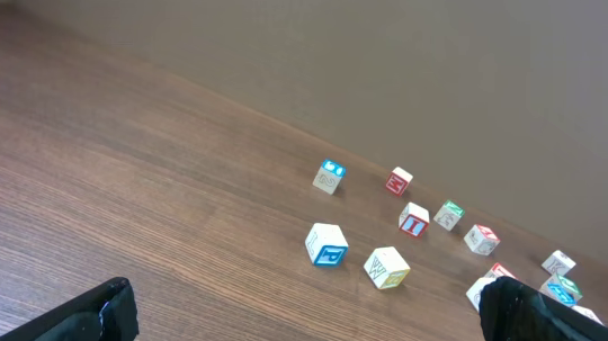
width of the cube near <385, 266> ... 0.039 meters
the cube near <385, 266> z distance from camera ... 0.367 meters
